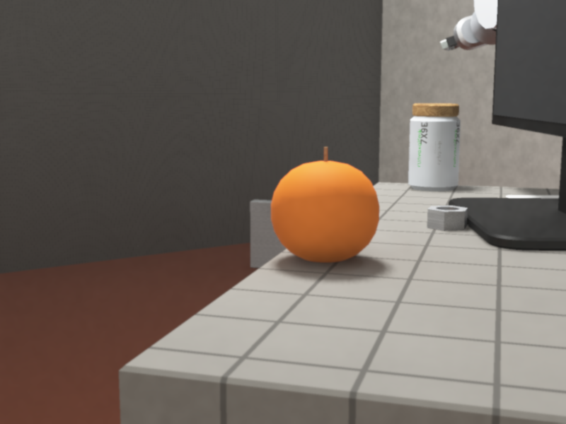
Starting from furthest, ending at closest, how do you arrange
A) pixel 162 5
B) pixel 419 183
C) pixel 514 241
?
pixel 162 5, pixel 419 183, pixel 514 241

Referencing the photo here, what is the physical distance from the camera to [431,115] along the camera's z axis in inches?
34.60

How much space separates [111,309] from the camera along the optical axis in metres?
3.036

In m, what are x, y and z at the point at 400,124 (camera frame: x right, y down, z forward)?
(0.738, -0.548, 4.648)

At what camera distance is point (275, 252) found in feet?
12.189

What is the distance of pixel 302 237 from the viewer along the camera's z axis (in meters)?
0.492

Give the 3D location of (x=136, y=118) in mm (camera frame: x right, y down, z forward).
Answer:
(-773, -494, 3908)

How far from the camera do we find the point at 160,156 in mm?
4011

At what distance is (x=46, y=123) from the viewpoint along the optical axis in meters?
3.659

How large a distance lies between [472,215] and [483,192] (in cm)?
23.9

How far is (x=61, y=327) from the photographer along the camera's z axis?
2.807 meters

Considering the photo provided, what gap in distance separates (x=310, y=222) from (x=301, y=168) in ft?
0.142

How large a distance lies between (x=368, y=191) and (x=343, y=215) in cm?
2.9

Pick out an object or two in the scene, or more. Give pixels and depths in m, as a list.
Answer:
- nut (447,218): 0.638 m

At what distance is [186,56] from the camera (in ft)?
13.171

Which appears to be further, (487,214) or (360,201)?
(487,214)

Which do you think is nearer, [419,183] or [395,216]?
[395,216]

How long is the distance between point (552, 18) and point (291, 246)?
35.8 cm
